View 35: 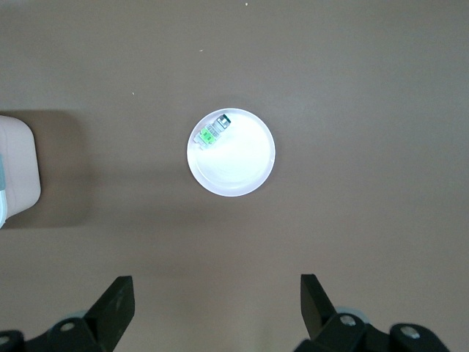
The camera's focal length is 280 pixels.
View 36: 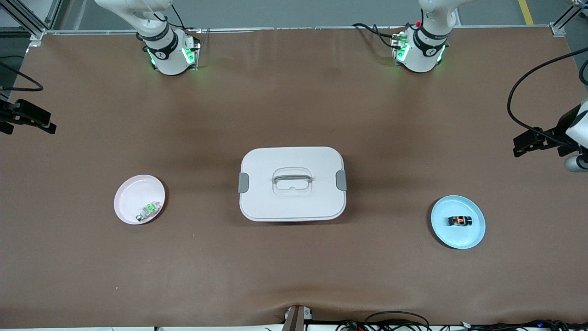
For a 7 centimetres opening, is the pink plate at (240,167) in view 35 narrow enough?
No
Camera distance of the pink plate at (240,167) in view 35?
Roughly 61.2 centimetres
